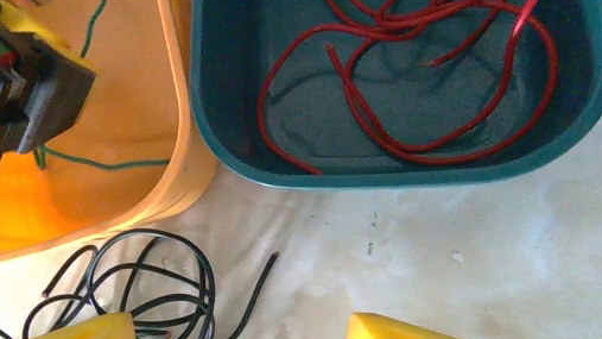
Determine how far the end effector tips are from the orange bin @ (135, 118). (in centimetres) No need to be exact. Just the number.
22
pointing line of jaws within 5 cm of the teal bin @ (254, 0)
Yep.
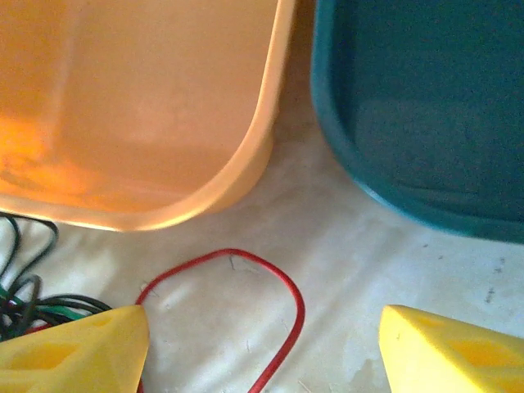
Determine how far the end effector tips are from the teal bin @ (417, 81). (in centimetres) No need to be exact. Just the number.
14
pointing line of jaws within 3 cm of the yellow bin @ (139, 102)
Nope.
